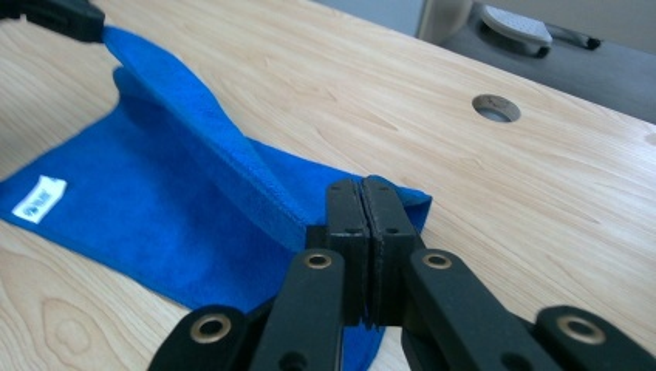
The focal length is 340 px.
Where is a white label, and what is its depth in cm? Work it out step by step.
Location: (39, 200)
Edge pixels: (24, 219), (56, 179)
Size in the image = sqrt((56 - 24)^2 + (219 - 179)^2) = 51 px
Physical size ≈ 3.6 cm
Depth = focal length * physical size / size in the image = 340 * 3.6 / 51 = 24.0 cm
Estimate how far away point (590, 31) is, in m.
1.17
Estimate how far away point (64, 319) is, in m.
0.19
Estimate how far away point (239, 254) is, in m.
0.23
